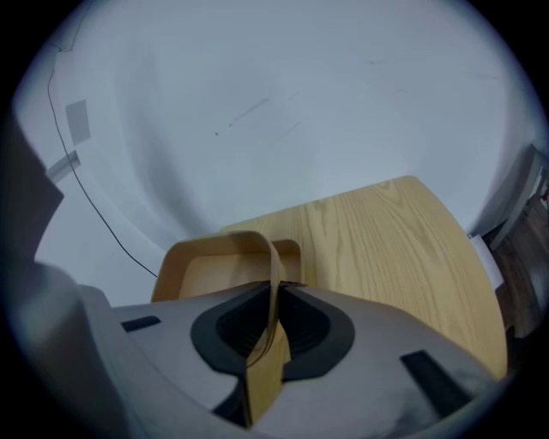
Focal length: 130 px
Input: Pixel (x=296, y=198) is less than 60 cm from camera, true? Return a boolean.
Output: True
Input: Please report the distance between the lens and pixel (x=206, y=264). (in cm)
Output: About 16.1 cm
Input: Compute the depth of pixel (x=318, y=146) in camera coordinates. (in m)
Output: About 0.228 m
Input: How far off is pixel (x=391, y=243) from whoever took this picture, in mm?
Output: About 161 mm
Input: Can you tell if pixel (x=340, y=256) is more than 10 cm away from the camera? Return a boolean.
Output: True
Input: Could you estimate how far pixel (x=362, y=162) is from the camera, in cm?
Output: About 22.9 cm
